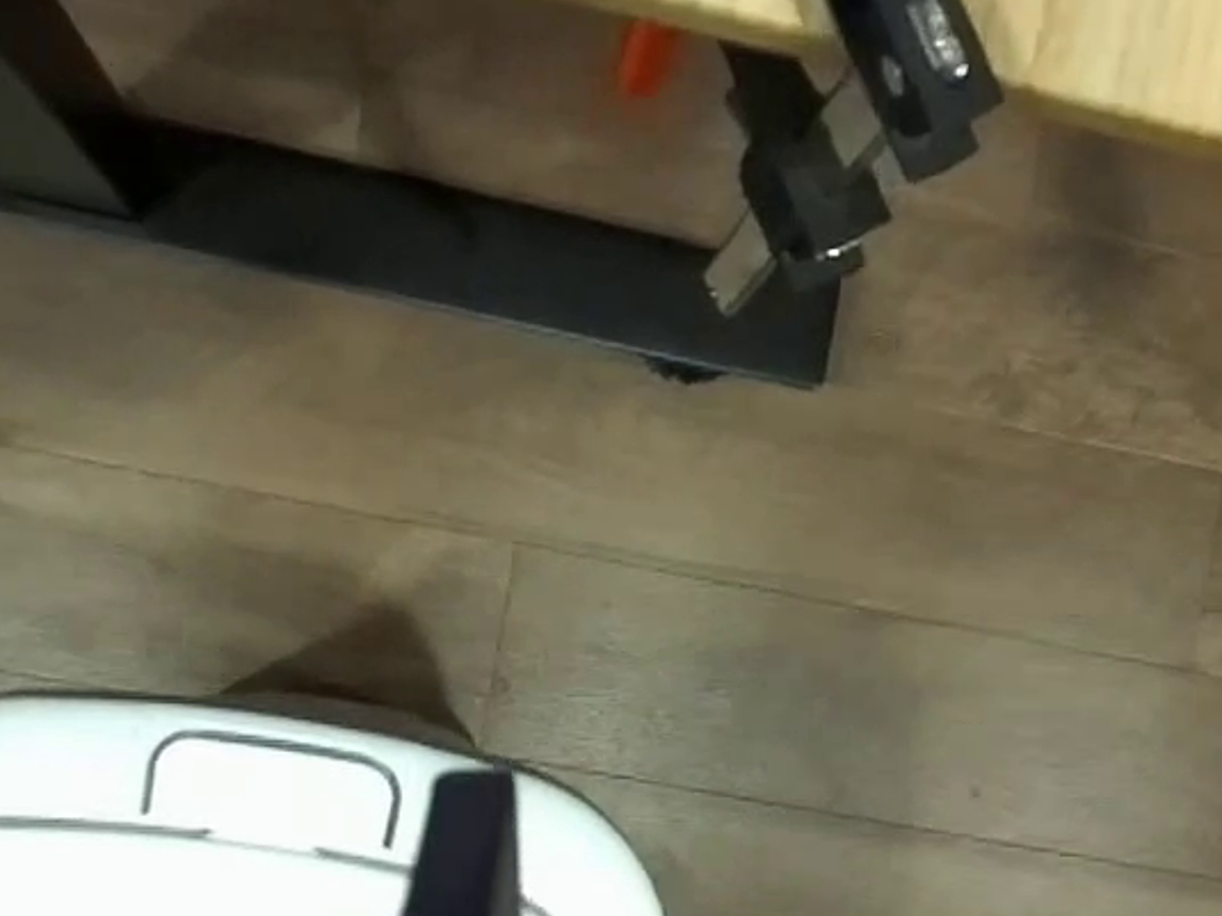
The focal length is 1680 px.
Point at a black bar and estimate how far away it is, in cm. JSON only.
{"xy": [277, 209], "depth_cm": 107.5}
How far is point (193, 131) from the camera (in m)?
1.063
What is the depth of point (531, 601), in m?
1.193
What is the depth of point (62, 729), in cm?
58.6
